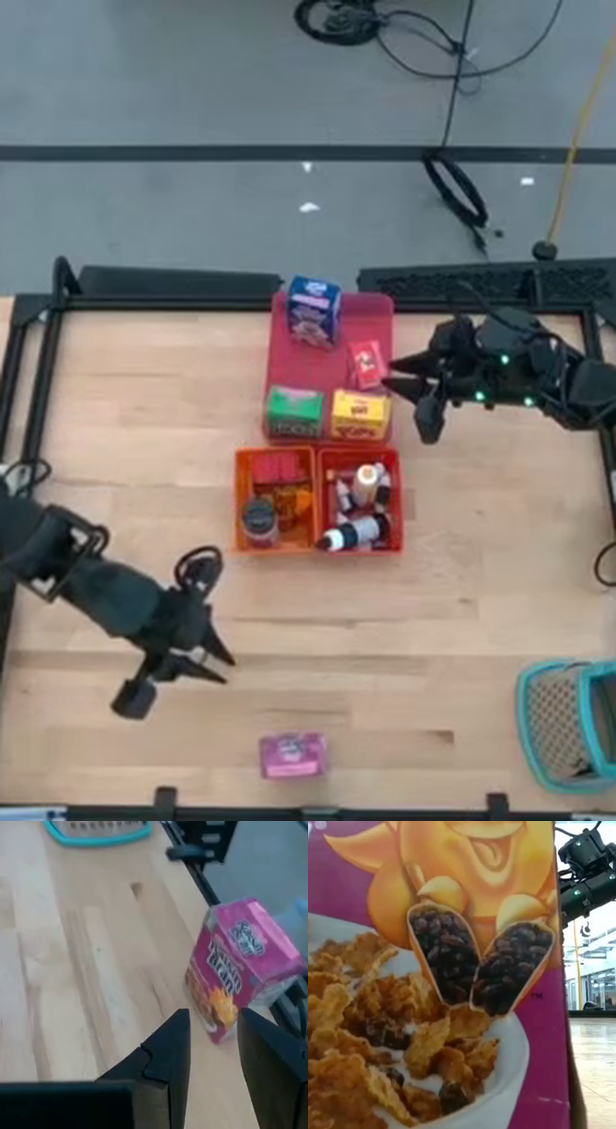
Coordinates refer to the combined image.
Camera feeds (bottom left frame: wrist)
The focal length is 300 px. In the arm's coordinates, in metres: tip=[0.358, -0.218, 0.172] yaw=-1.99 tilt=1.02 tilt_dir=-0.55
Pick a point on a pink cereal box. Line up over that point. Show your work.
Pink cereal box: at (241, 968)
Going straight down, the gripper lands at: (156, 1115)
Error right in the image ≈ 0.040 m
Error up in the image ≈ 0.070 m
Image right, in the arm's axes = (cos(yaw), sin(yaw)) = (cos(-1.99), sin(-1.99)) = (-0.407, -0.913)
Image up, in the arm's axes = (-sin(yaw), cos(yaw)) = (0.913, -0.407)
Move = error right × image right + error up × image up = 0.040 × (-0.407, -0.913) + 0.070 × (0.913, -0.407) = (0.048, -0.065) m
Target = tip + move = (0.358, -0.218) + (0.048, -0.065) = (0.406, -0.283) m
Distance to move = √(0.048² + (-0.065)²) = 0.081 m
Already lined up (within 0.02 m)? 0.081 ≥ 0.02, so no
